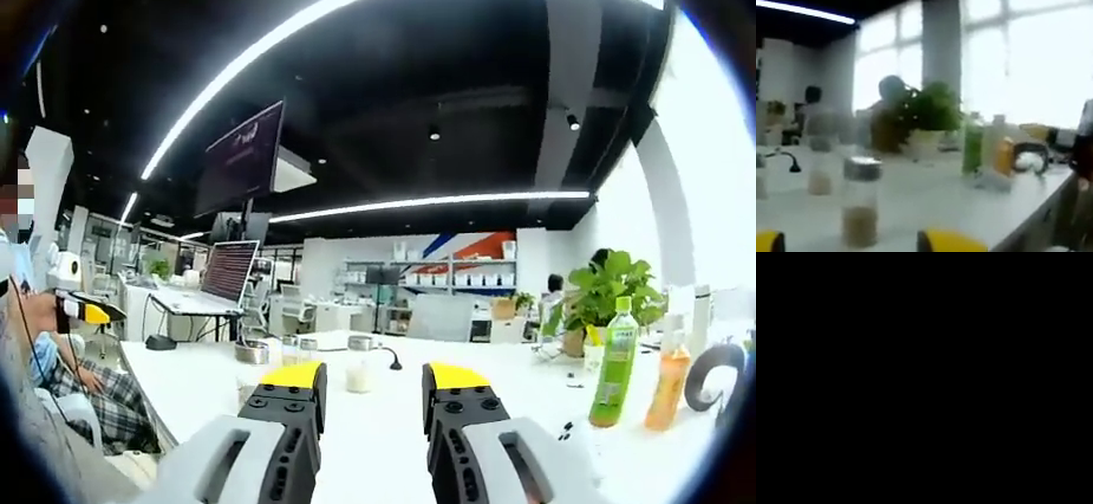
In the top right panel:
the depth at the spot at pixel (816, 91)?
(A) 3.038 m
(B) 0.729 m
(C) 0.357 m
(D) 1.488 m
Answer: A
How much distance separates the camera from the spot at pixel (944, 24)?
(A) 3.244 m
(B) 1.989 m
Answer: A
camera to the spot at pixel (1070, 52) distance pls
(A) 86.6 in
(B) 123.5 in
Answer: A
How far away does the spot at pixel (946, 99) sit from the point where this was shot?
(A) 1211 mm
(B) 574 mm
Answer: A
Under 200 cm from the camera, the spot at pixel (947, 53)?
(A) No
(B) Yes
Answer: A
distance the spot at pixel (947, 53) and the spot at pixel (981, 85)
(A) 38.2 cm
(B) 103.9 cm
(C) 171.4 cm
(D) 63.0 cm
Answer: D
